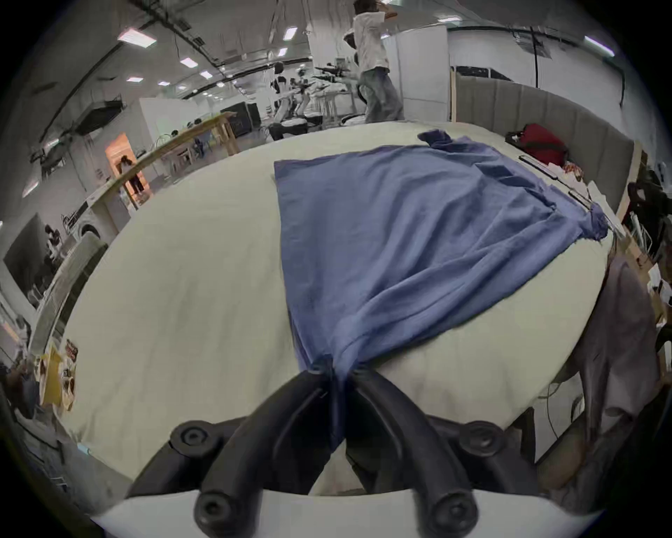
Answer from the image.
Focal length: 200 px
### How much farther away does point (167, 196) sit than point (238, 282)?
about 16.8 in

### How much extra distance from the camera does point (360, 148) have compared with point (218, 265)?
about 10.3 in

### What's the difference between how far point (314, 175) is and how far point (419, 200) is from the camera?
about 4.6 in

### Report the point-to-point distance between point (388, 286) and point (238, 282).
about 5.9 in

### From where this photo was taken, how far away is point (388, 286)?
about 6.0 in

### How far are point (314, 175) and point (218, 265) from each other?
about 9.4 in

